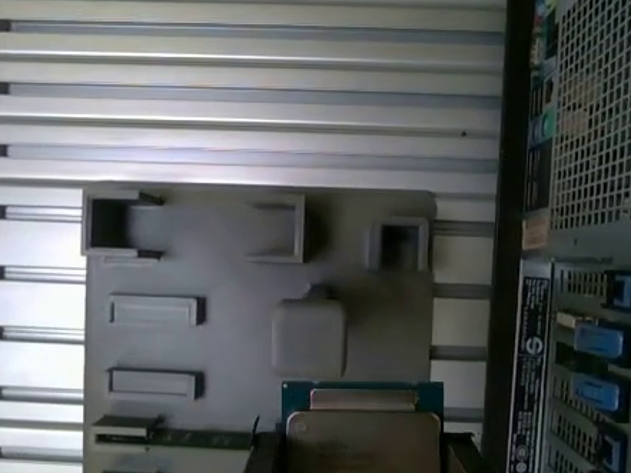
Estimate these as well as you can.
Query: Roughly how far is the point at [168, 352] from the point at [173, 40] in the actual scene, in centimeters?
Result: 19.7 cm
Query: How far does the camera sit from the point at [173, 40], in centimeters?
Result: 36.8 cm
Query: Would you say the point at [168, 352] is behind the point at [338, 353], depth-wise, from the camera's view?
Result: Yes
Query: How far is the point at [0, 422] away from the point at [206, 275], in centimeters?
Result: 17.2 cm
